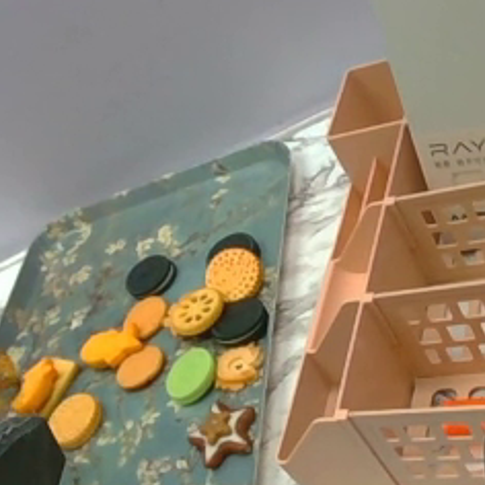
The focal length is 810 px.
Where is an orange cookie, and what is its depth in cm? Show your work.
Location: (144, 364)
Edge pixels: (118, 384), (163, 354)
Apparent size = √((163 - 118)² + (384 - 354)²) = 54 px
Actual size ≈ 4.3 cm
Depth = focal length · actual size / apparent size = 810 · 4.3 / 54 = 64.5 cm
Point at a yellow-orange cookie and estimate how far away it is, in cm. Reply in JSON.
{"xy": [235, 272], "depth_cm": 64.7}
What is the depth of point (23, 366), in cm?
73.6
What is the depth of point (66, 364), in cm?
68.7
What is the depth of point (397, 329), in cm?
48.8
